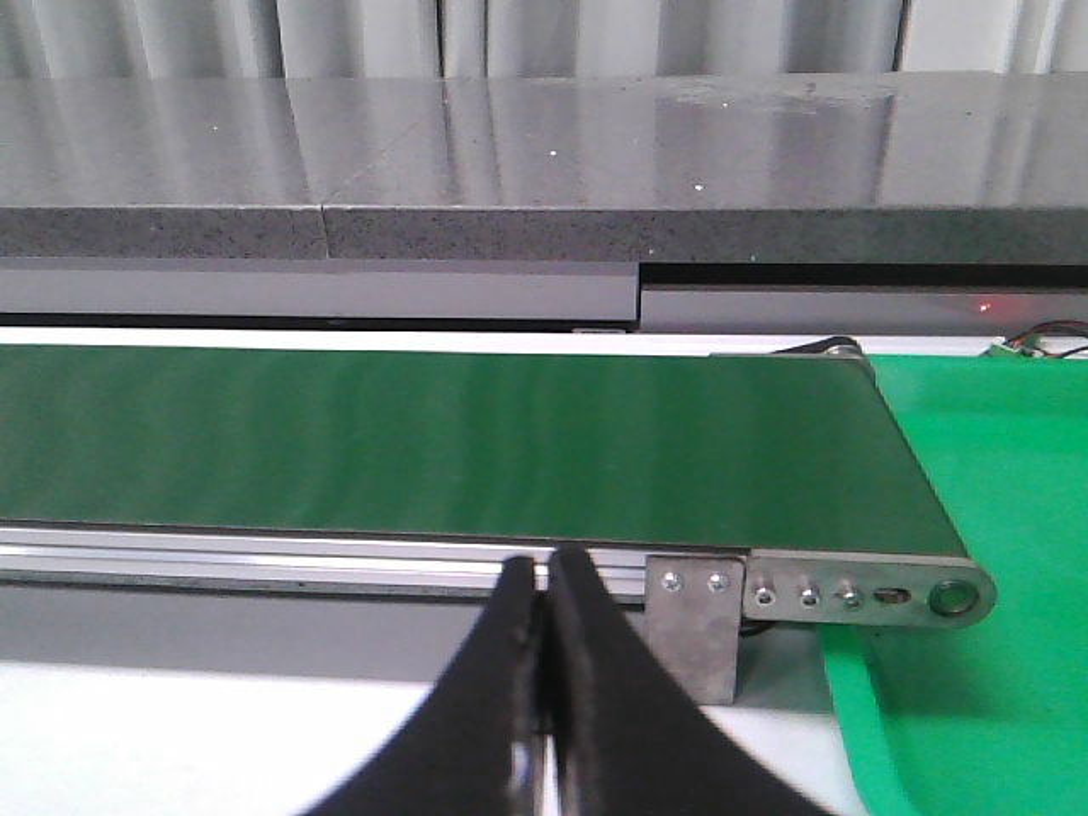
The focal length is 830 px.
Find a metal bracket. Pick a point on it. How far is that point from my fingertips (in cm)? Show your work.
Where the fingertips would meet: at (555, 616), depth: about 11.7 cm
Metal bracket: at (692, 590), depth: about 28.1 cm
Ahead = object depth - fingertip depth = 28.1 - 11.7 = 16.4 cm
Right of the fingertips: about 4.7 cm
Down from the fingertips: about 3.6 cm
Distance = sqrt(ahead^2 + right^2 + down^2) = sqrt(16.4^2 + 4.7^2 + 3.6^2) = 17.4 cm
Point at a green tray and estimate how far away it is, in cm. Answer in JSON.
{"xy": [964, 721], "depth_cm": 29.2}
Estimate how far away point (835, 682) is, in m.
0.277
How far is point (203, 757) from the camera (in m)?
0.295
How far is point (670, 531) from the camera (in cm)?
28.9
